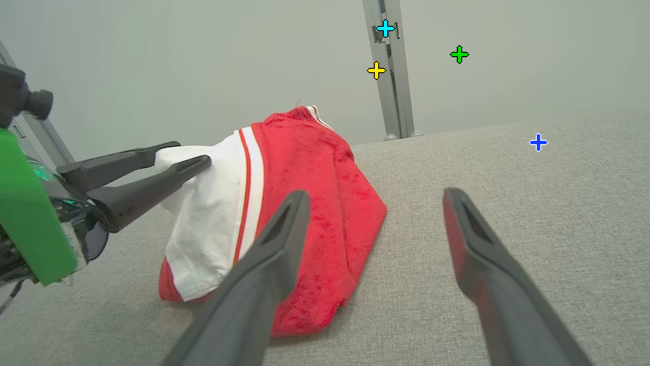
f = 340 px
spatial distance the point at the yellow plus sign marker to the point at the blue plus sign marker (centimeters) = 46.9
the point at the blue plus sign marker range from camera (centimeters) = 39.4
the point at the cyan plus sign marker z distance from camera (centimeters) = 73.6
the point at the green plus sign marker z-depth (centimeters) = 71.8
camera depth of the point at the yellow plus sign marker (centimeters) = 78.5
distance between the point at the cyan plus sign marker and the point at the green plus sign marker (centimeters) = 17.6
